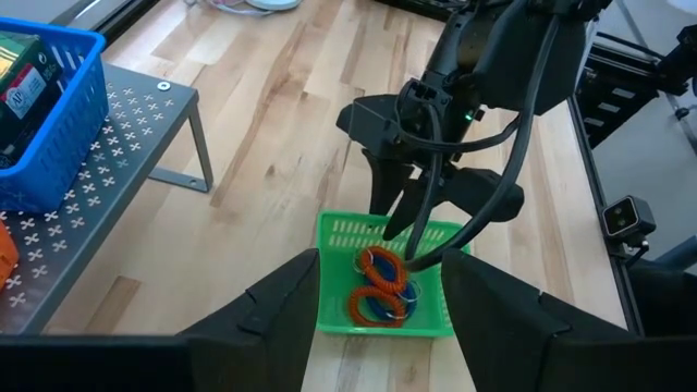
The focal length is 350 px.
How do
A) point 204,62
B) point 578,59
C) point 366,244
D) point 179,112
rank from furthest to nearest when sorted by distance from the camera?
point 204,62, point 366,244, point 179,112, point 578,59

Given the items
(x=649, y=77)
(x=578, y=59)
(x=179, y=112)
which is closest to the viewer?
(x=578, y=59)

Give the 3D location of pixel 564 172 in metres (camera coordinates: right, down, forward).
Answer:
(0.323, -0.040, 0.531)

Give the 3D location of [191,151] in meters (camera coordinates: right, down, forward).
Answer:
(-0.189, -0.056, 0.415)

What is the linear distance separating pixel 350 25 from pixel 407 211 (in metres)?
0.452

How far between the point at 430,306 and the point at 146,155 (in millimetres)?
295

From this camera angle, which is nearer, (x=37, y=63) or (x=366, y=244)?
(x=37, y=63)

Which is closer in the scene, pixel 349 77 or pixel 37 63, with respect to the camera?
pixel 37 63

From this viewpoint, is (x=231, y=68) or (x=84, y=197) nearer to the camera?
(x=84, y=197)

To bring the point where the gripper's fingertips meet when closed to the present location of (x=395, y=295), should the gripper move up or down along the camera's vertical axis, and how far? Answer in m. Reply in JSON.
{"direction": "down", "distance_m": 0.075}

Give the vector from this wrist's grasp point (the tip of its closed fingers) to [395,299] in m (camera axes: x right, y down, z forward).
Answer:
(0.033, 0.078, 0.230)

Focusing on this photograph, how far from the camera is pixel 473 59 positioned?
24.6 cm

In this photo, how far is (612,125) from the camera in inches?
32.00

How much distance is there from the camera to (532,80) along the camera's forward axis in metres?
0.208

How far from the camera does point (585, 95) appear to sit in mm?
773

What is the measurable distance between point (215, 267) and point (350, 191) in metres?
0.175

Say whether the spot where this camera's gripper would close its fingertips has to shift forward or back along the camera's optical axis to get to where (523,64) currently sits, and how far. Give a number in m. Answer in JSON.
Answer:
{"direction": "forward", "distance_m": 0.104}

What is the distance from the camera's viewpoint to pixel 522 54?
0.211 meters

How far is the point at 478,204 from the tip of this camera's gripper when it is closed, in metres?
0.173

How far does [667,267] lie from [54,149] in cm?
65.0

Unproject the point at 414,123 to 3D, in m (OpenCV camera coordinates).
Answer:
(0.047, -0.056, 0.262)

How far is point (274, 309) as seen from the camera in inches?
2.60

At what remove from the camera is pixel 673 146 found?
2.141m

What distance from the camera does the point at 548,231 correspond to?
0.461m

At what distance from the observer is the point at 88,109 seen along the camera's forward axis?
22.0 cm

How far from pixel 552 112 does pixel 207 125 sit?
56.5cm

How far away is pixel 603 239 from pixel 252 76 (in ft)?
1.765
